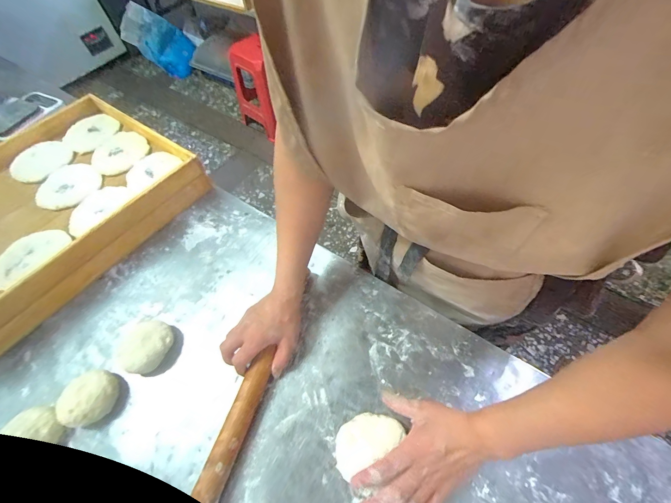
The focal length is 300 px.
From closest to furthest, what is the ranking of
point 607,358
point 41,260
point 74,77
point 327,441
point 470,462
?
1. point 607,358
2. point 470,462
3. point 327,441
4. point 41,260
5. point 74,77

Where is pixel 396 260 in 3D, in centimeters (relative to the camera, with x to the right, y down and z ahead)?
(9.2, 1.3, 44.7)

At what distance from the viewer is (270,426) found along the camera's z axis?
0.41 meters

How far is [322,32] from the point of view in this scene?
21.5cm

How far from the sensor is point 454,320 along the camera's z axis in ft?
1.66

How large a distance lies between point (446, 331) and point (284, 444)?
0.28 meters

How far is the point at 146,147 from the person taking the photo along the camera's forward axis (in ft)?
2.21

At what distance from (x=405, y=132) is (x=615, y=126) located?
95mm

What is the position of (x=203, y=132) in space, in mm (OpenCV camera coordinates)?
(-846, -759, 1897)

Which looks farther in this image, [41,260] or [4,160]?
[4,160]

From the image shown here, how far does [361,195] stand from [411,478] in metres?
0.32

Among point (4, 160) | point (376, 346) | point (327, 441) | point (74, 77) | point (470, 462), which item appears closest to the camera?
point (470, 462)

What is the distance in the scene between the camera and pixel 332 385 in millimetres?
430

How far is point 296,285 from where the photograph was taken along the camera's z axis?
410 millimetres

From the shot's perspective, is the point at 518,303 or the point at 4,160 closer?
the point at 518,303

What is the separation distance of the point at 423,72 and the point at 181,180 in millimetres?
532

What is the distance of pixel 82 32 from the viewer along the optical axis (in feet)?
6.42

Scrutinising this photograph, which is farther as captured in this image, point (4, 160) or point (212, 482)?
point (4, 160)

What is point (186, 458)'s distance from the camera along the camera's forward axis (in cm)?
39.5

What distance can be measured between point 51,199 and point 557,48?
30.34 inches

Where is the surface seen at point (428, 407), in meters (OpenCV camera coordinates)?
(0.116, 0.194, 0.368)

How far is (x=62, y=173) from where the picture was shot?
0.59 m

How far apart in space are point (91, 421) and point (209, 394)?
149 millimetres
